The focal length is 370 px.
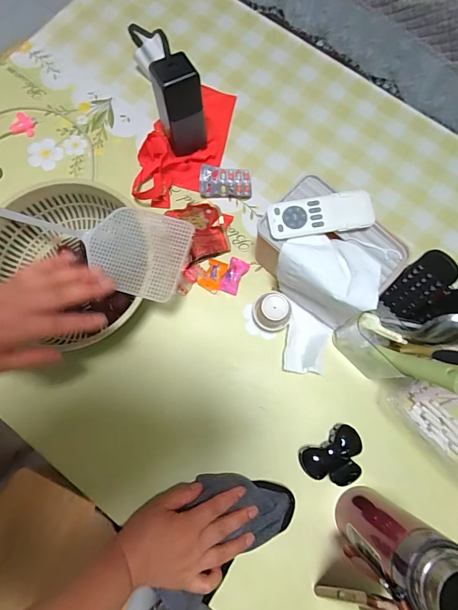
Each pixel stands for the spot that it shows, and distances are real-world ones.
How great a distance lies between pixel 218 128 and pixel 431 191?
351 mm

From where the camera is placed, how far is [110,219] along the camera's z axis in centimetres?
47.2

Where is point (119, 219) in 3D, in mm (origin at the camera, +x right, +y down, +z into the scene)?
(-138, -109, 472)

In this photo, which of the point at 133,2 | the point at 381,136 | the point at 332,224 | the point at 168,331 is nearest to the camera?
the point at 332,224

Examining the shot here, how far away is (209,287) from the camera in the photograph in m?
0.534

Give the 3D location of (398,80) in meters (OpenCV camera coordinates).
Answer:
(0.476, -0.631, 1.047)

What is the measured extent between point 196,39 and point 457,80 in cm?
71.9

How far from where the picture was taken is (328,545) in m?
0.465

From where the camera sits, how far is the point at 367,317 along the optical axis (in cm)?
47.0

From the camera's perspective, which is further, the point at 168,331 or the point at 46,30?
the point at 46,30

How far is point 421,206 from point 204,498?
520 millimetres

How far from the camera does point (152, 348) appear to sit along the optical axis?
0.527 meters

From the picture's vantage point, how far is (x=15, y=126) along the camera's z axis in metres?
0.584

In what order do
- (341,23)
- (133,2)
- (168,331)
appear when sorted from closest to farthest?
(168,331), (133,2), (341,23)

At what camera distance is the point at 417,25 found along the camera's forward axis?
90.4 centimetres

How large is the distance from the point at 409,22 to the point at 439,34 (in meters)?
0.077

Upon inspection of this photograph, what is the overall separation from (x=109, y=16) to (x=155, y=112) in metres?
0.202

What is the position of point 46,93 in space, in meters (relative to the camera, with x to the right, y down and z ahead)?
(-0.295, -0.341, 0.601)

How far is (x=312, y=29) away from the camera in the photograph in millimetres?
1035

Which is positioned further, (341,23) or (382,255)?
(341,23)

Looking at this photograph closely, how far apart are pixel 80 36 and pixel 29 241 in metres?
0.380

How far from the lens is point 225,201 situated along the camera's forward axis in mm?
570

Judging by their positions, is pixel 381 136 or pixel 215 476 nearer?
pixel 215 476
